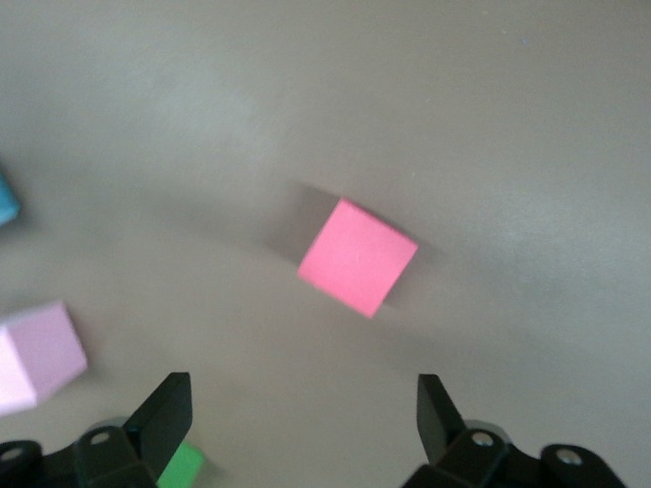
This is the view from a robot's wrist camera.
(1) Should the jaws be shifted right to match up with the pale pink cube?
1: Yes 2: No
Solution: 2: No
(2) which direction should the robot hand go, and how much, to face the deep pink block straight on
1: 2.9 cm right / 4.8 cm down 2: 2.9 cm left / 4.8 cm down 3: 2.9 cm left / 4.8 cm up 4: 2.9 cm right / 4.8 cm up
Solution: 4: 2.9 cm right / 4.8 cm up
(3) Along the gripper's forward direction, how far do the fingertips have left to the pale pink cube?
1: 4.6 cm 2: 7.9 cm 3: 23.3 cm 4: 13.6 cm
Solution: 4: 13.6 cm
